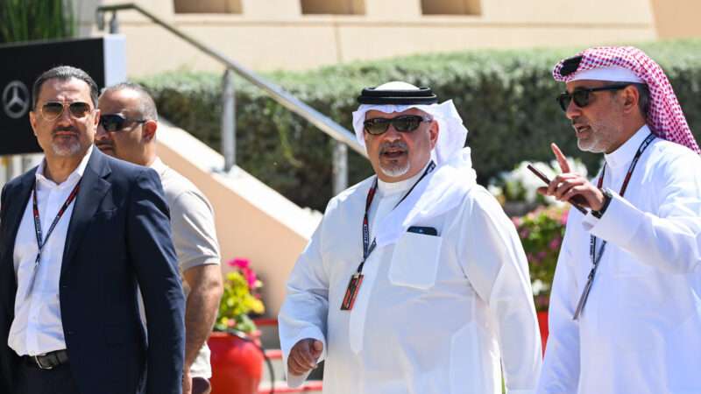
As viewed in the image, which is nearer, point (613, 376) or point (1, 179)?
point (613, 376)

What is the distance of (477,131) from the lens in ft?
74.4

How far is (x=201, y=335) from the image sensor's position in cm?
956

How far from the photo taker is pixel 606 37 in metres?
27.9

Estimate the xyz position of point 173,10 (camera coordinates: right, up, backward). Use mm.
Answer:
(-1647, 1728, -21994)

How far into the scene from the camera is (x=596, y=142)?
8.19 meters

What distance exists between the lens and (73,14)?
1967 cm

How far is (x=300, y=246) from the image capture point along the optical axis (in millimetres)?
16521

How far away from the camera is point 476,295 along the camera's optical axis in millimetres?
8466

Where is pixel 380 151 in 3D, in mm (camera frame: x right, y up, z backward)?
(113, 171, -8831)

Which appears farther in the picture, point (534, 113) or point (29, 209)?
point (534, 113)

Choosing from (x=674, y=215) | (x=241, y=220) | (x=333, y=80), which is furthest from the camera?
(x=333, y=80)

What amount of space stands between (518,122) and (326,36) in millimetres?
2134

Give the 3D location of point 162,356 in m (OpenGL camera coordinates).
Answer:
(-0.66, -0.56, -8.28)

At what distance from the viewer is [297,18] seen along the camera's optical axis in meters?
23.2

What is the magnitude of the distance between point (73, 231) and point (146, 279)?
1.01 ft

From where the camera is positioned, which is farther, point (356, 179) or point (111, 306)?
point (356, 179)

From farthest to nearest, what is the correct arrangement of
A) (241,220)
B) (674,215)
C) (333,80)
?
(333,80) → (241,220) → (674,215)

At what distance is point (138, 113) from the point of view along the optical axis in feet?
33.5

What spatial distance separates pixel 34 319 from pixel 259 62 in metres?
14.4

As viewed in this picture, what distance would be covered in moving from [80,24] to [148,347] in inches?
469

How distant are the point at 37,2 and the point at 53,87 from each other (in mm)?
10597

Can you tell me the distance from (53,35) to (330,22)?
4841mm
